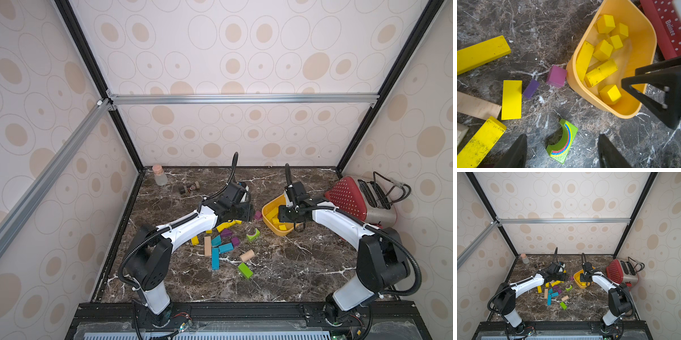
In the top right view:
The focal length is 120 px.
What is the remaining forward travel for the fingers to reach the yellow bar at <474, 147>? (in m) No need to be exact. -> About 0.04 m
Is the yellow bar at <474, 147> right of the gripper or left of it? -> Left
